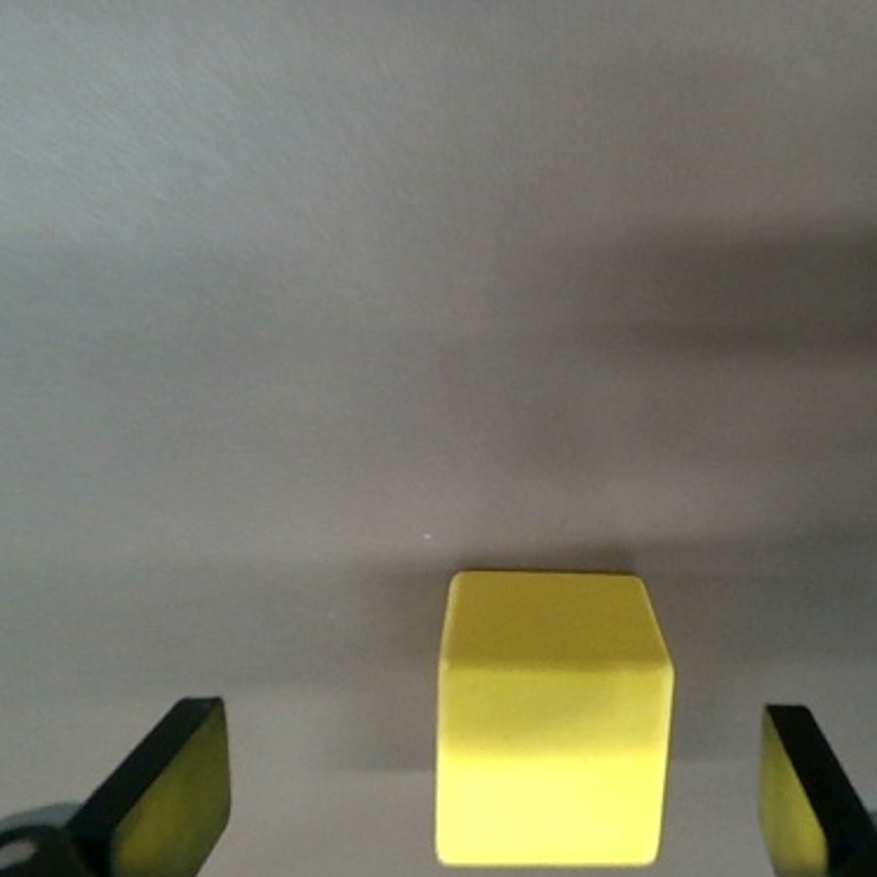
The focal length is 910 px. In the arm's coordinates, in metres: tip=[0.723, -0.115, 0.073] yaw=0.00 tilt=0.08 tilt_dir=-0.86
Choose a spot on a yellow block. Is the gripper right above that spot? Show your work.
Yellow block: pixel (553, 685)
Spot straight below the gripper: (504, 644)
Offset right in the picture ≈ 0.010 m
Offset up in the picture ≈ -0.006 m
Picture right, in the arm's axes = (cos(yaw), sin(yaw)) = (cos(0.00), sin(0.00)) = (1.000, 0.000)
Picture up, in the arm's axes = (-sin(yaw), cos(yaw)) = (0.000, 1.000)
Move = offset right × picture right + offset up × picture up = 0.010 × (1.000, 0.000) + (-0.006) × (0.000, 1.000) = (0.010, -0.006) m
New position = tip + move = (0.723, -0.115) + (0.010, -0.006) = (0.733, -0.121) m
Distance to move = √(0.010² + (-0.006)²) = 0.012 m
Lined up (within 0.02 m)? 0.012 < 0.02, so yes
